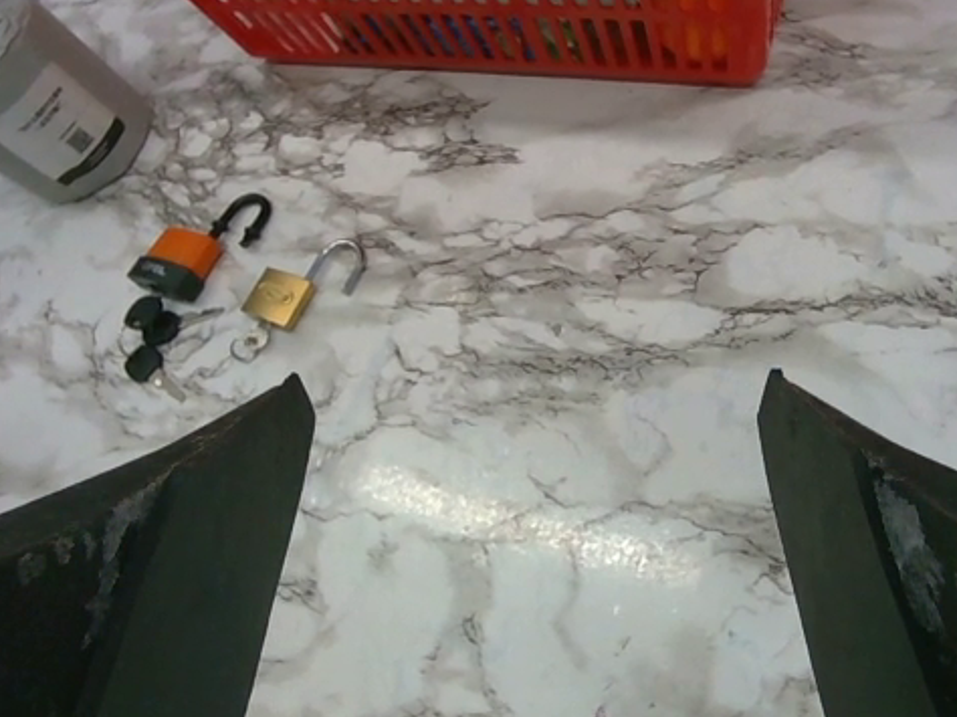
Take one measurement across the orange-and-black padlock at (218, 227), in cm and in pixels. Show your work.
True size: about 8.7 cm
Endpoints: (152, 289), (254, 194)
Size in the image = sqrt((254 - 152)^2 + (289 - 194)^2) = 139 px
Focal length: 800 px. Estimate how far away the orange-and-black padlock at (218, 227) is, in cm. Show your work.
Depth = focal length * true size / size in the image = 800 * 8.7 / 139 = 50.1 cm
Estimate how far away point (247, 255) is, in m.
0.504
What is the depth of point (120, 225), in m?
0.552
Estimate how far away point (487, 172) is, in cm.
48.1
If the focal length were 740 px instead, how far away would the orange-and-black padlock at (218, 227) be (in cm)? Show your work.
Depth = focal length * true size / size in the image = 740 * 8.7 / 139 = 46.3 cm
